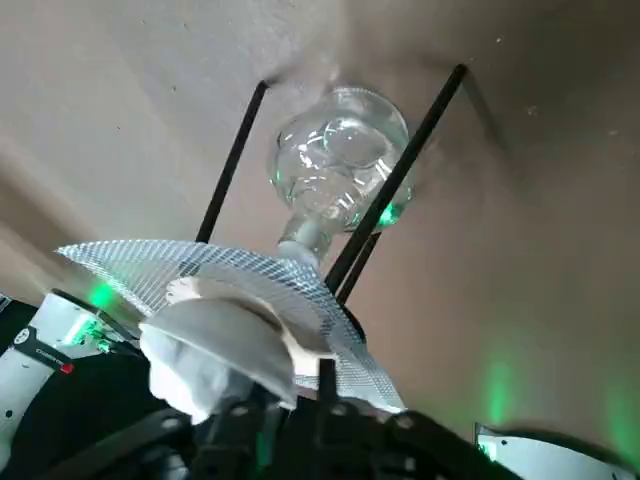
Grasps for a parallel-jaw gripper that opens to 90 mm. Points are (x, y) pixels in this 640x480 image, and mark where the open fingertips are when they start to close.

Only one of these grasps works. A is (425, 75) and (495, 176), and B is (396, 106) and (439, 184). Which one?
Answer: B

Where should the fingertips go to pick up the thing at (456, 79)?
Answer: [[399, 120], [436, 172]]

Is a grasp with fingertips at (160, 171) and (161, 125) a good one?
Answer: No

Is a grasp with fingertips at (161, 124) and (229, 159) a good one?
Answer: No

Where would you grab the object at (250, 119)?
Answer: [[236, 125], [242, 172]]

